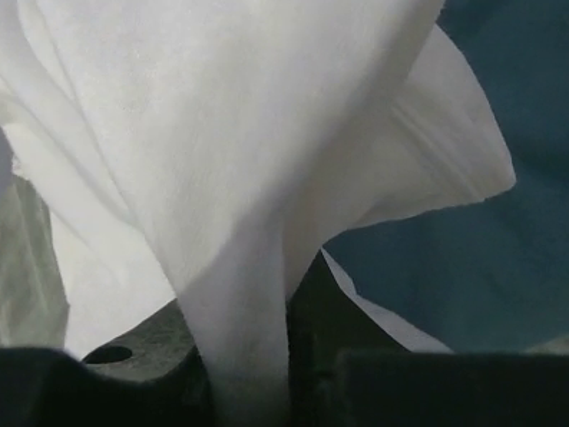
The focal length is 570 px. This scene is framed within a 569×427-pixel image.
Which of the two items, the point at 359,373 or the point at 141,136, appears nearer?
the point at 359,373

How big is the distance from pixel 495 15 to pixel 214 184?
0.659 ft

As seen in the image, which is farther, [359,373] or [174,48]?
[174,48]

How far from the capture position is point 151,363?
7.2 cm

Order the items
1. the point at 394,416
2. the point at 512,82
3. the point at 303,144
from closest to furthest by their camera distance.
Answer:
the point at 394,416 < the point at 303,144 < the point at 512,82

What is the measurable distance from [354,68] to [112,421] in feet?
0.198

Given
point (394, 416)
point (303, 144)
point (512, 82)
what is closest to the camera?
point (394, 416)

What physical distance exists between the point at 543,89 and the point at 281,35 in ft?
0.606

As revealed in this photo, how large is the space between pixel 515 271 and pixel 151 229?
18.3cm

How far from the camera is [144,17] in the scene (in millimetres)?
88

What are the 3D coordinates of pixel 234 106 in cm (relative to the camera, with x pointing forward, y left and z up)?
(8.2, 0.7, 1.6)

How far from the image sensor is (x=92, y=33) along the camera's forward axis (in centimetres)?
9.0

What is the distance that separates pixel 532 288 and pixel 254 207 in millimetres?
178

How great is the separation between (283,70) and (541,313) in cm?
18.4

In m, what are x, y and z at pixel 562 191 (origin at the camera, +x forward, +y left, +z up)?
(0.224, -0.112, 0.009)

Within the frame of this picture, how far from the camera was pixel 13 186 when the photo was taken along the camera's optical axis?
0.377m

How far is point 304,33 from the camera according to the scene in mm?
82

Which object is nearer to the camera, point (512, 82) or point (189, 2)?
point (189, 2)

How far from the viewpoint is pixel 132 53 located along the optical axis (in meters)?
0.087

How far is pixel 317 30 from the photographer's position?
82 mm

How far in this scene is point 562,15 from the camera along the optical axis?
8.94 inches

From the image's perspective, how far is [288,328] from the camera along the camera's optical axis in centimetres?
8.8

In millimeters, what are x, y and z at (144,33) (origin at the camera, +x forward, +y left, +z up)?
(87, 22, 28)
